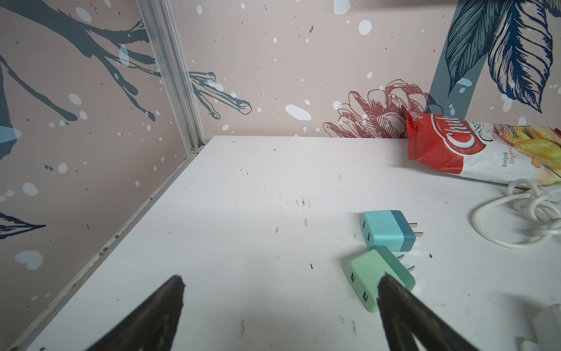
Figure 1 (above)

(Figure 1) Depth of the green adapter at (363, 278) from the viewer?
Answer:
around 0.180 m
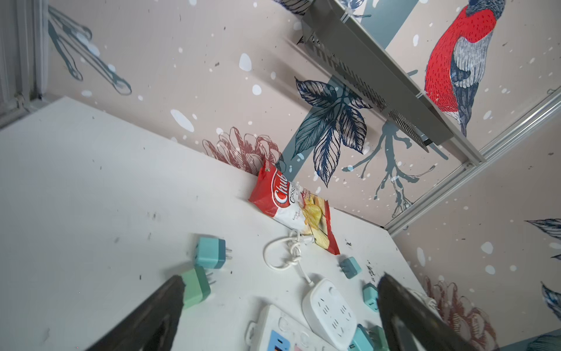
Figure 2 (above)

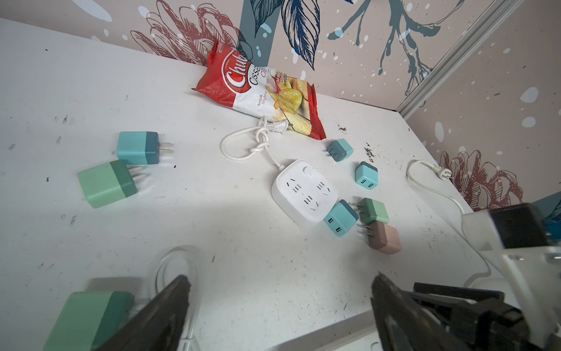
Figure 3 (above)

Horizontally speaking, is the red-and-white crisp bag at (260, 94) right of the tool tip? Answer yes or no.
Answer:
no
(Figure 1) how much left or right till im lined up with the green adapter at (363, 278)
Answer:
0.078 m right
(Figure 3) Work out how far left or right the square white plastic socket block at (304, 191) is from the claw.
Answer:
0.045 m right
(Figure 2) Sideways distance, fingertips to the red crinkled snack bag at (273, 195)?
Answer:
0.009 m left
